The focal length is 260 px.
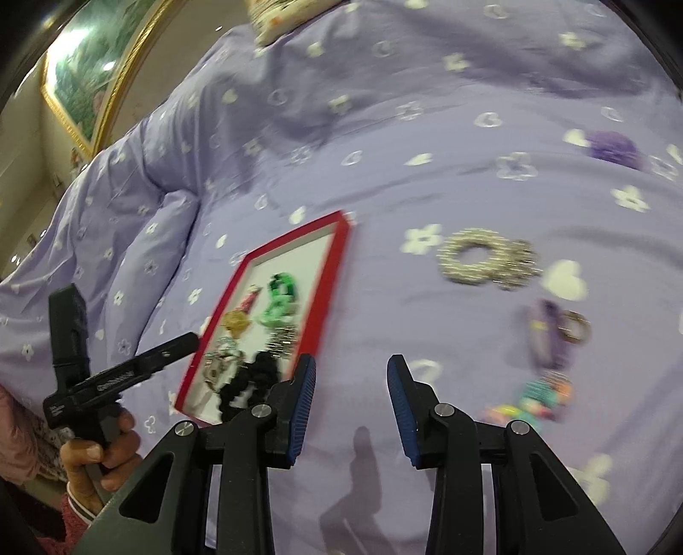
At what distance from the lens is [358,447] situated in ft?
0.527

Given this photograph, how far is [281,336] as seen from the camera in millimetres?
272

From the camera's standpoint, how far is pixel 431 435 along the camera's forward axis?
7.1cm

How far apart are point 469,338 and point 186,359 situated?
0.429m

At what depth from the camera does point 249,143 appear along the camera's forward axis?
0.530m

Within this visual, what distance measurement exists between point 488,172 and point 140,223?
109.0cm

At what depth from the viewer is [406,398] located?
0.087 m

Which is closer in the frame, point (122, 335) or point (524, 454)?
point (524, 454)

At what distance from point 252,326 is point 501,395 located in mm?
301

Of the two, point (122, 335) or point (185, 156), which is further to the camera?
point (185, 156)

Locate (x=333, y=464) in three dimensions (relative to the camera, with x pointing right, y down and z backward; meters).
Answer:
(-0.010, 0.120, -0.156)

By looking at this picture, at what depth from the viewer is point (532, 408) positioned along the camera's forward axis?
111 mm

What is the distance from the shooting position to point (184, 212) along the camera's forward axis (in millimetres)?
711

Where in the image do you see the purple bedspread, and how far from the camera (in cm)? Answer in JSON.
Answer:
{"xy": [384, 127], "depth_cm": 41.5}

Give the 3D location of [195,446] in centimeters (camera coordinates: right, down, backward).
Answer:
(-4.6, 4.6, -6.0)

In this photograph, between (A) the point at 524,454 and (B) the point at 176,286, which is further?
(B) the point at 176,286

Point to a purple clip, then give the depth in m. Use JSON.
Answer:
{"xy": [548, 333], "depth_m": 0.130}

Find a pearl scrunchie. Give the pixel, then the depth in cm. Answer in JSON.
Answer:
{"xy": [486, 260], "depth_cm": 20.3}

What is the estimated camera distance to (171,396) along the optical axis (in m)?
0.339

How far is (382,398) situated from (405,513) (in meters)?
0.087
